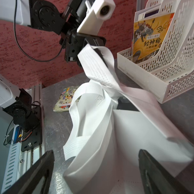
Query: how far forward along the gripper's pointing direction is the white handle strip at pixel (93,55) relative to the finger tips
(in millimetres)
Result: About 105 millimetres.
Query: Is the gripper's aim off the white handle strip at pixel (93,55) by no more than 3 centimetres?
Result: No.
